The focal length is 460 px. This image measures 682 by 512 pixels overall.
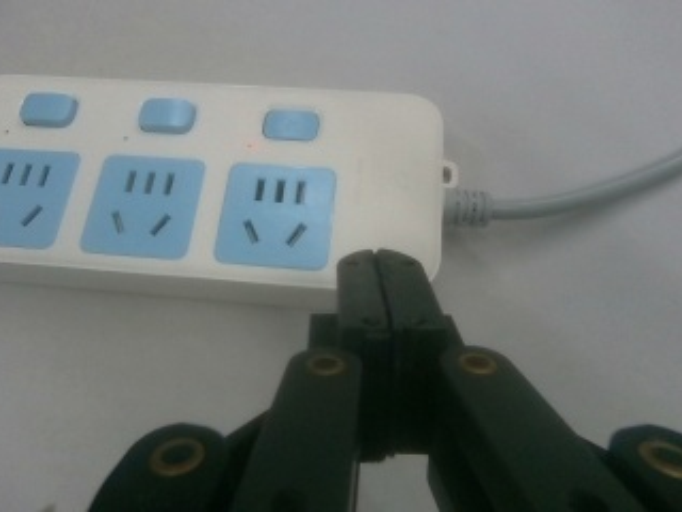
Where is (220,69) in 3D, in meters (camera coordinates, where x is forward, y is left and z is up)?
(0.196, 0.051, 0.080)

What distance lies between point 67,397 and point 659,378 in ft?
0.643

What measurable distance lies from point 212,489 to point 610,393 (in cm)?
14.4

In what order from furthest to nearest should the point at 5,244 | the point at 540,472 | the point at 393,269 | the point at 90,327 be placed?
the point at 90,327 → the point at 5,244 → the point at 393,269 → the point at 540,472

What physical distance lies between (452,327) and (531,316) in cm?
8.9

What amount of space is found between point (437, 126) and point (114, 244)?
0.109m

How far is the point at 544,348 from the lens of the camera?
0.156 meters

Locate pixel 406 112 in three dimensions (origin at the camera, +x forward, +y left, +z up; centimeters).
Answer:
(15.5, -2.2, 4.8)

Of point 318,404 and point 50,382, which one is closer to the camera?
point 318,404

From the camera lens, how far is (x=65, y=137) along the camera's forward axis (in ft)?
0.500

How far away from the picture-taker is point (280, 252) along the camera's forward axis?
13.7 centimetres

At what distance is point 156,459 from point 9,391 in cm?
13.5

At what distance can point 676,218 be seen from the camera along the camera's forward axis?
0.170 m

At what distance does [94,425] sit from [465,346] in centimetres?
13.2

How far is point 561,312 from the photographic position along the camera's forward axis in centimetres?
16.0

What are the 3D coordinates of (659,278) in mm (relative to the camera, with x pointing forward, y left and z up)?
(163, -112, -8)

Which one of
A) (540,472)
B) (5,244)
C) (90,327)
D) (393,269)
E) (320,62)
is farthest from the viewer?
(320,62)

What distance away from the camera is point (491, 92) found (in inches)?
7.46

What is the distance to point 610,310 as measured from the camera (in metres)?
0.160

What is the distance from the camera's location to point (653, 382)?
0.498 ft

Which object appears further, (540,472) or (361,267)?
(361,267)

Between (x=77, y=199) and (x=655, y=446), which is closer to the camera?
(x=655, y=446)

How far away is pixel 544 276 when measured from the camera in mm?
164
